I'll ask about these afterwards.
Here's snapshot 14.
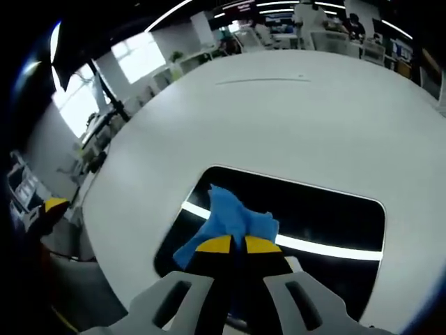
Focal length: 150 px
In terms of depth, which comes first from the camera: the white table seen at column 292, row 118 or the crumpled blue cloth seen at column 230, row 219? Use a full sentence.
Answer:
Comparing how far the white table seen at column 292, row 118 and the crumpled blue cloth seen at column 230, row 219 are from the camera, the nearer is the crumpled blue cloth.
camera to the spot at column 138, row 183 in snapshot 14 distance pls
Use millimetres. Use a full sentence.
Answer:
The estimated depth of the spot at column 138, row 183 in snapshot 14 from the camera is 237 mm.
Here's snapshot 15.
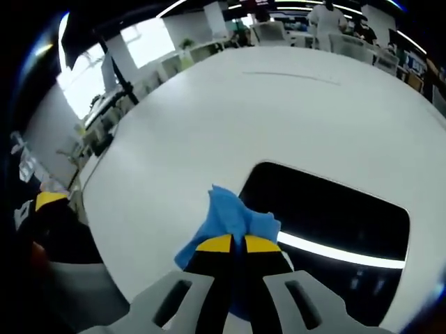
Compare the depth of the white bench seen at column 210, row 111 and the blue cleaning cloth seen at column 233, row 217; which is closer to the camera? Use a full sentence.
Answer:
Out of the white bench seen at column 210, row 111 and the blue cleaning cloth seen at column 233, row 217, closest to the camera is the blue cleaning cloth.
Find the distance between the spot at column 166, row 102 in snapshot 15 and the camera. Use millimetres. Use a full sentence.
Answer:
The picture puts the spot at column 166, row 102 in snapshot 15 at a depth of 394 mm.
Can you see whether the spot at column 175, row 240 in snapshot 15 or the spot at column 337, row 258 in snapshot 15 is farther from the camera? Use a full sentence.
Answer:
Of the pair the spot at column 175, row 240 in snapshot 15 and the spot at column 337, row 258 in snapshot 15, the one farther out is the spot at column 175, row 240 in snapshot 15.
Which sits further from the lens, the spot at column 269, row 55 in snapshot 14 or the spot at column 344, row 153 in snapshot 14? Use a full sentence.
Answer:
From the camera's viewpoint, the farther of the spot at column 344, row 153 in snapshot 14 and the spot at column 269, row 55 in snapshot 14 is the spot at column 269, row 55 in snapshot 14.
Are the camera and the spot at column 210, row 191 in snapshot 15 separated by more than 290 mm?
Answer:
No.
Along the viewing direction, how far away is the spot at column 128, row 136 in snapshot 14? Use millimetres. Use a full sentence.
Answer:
The depth of the spot at column 128, row 136 in snapshot 14 is 414 mm.
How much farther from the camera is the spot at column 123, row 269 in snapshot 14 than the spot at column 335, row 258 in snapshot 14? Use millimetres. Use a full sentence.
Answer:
The spot at column 123, row 269 in snapshot 14 is more remote from the camera than the spot at column 335, row 258 in snapshot 14 by 51 mm.
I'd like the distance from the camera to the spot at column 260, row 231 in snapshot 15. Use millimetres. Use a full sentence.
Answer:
The camera sees the spot at column 260, row 231 in snapshot 15 at a depth of 106 mm.
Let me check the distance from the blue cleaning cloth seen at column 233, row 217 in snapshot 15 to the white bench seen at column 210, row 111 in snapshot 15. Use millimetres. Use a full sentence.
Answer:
The actual distance between the blue cleaning cloth seen at column 233, row 217 in snapshot 15 and the white bench seen at column 210, row 111 in snapshot 15 is close to 231 mm.
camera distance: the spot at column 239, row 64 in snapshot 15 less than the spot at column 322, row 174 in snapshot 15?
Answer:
No.
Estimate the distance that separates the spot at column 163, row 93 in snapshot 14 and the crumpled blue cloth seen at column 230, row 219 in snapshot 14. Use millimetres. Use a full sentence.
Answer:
Measured point to point, the spot at column 163, row 93 in snapshot 14 and the crumpled blue cloth seen at column 230, row 219 in snapshot 14 are 766 mm apart.
